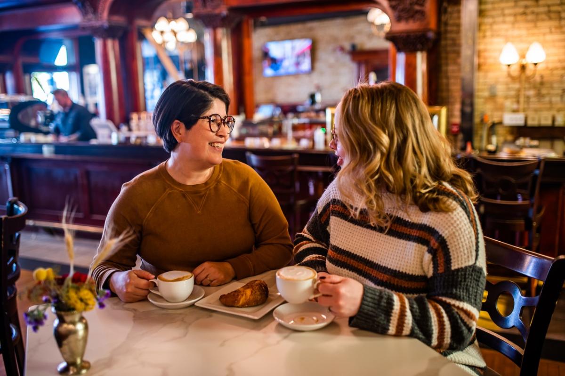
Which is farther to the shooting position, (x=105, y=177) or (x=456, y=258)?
(x=105, y=177)

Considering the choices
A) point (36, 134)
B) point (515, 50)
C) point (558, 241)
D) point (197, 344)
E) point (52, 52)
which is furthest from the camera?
point (52, 52)

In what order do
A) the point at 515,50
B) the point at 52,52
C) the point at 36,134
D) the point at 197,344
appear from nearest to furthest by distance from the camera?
the point at 197,344, the point at 515,50, the point at 36,134, the point at 52,52

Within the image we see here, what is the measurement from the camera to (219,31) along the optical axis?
22.1 feet

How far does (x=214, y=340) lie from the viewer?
3.97 ft

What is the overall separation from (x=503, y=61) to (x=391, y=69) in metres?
1.26

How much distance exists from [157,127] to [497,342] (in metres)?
1.37

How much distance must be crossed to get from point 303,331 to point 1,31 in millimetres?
10290

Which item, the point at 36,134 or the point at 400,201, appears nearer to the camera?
the point at 400,201

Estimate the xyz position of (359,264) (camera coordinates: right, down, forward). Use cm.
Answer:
(22, 22, 141)

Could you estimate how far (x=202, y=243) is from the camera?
5.89 feet

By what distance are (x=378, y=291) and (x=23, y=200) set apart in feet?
20.4

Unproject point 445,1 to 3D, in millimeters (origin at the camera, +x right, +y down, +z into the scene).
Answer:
(1915, -2198, 5867)

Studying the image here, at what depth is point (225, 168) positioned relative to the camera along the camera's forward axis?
6.32ft

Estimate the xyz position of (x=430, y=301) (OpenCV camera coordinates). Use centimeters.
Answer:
(37, 28, 124)

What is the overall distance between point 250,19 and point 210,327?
20.9ft

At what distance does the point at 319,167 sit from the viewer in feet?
15.4

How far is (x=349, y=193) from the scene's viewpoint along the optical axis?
1462mm

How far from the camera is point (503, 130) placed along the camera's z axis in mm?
6078

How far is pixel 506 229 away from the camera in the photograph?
3643 mm

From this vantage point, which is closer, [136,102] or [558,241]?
[558,241]

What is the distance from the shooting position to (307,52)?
12.5m

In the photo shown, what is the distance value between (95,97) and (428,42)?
884 centimetres
